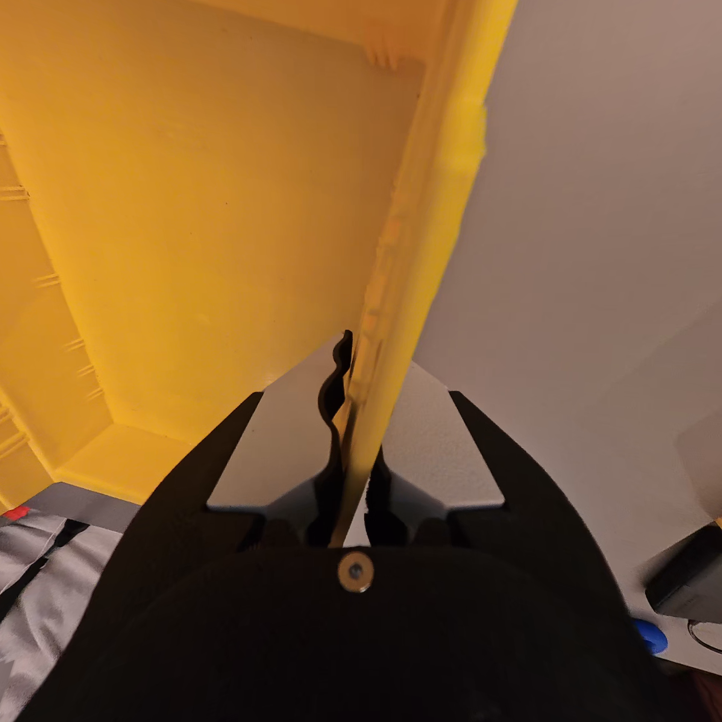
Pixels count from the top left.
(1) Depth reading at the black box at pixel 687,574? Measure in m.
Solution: Roughly 0.265 m.
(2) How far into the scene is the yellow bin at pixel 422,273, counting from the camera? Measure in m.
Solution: Roughly 0.057 m.
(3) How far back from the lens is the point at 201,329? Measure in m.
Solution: Roughly 0.176 m.
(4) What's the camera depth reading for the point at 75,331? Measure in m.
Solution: Roughly 0.187 m.
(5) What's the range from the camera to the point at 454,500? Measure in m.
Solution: Roughly 0.065 m.
